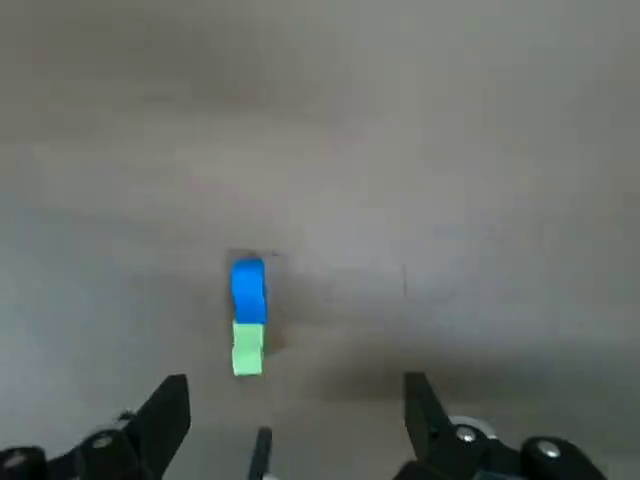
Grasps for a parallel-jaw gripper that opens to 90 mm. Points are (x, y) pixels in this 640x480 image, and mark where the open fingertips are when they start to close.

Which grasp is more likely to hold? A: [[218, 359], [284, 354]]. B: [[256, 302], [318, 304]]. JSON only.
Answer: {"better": "A", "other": "finger_hits_object"}

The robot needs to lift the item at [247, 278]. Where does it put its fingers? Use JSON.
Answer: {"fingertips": [[222, 311], [284, 312]]}

